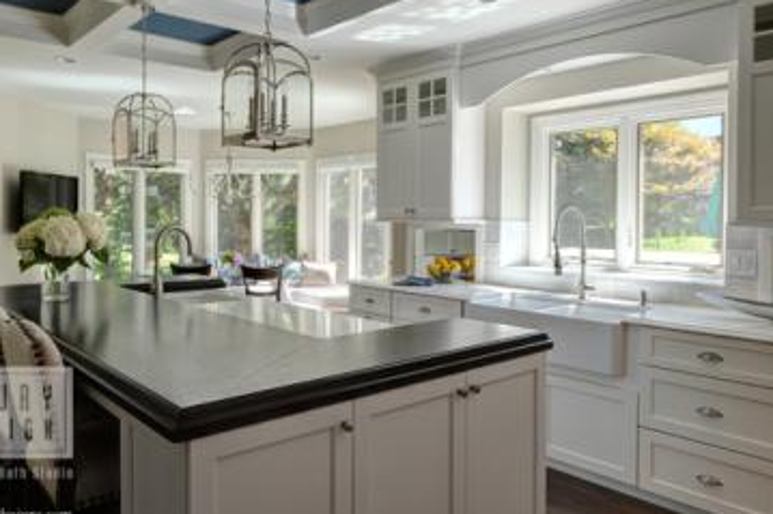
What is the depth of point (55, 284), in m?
2.615
